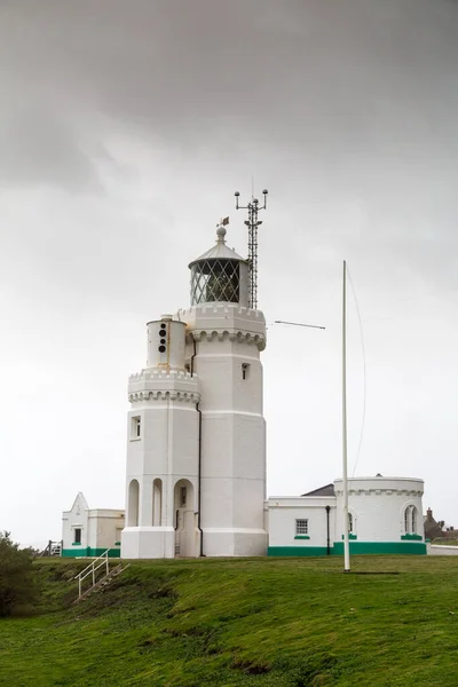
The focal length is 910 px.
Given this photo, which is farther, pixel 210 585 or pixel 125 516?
pixel 125 516

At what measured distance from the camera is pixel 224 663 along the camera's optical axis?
70.0 feet

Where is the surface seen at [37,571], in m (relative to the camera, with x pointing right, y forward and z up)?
(-9.57, 45.44, -11.40)

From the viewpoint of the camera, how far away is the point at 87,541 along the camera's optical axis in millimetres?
53812

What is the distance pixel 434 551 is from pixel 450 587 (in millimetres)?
28234

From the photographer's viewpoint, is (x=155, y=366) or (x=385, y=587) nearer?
(x=385, y=587)

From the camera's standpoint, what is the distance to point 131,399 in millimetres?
50562

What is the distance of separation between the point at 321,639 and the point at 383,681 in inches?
153

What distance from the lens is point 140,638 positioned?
1054 inches

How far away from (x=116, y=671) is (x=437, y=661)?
9.76m

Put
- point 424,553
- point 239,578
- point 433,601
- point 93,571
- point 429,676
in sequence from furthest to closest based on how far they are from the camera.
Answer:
1. point 424,553
2. point 93,571
3. point 239,578
4. point 433,601
5. point 429,676

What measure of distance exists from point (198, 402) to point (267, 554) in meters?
9.23

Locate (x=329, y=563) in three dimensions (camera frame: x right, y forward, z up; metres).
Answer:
(4.12, 37.41, -9.06)

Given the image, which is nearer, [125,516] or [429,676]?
[429,676]

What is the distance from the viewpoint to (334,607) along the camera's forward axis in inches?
918

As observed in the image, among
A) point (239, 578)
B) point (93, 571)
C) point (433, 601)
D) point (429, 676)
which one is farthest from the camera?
point (93, 571)

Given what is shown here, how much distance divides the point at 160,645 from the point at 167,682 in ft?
13.9

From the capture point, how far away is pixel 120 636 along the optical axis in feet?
91.0

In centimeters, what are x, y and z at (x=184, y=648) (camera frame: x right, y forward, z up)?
(-115, 2378, -797)

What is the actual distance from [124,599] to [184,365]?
1972 cm

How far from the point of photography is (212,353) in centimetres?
5212

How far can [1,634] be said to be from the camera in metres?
31.5

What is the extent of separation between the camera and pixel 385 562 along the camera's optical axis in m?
37.0
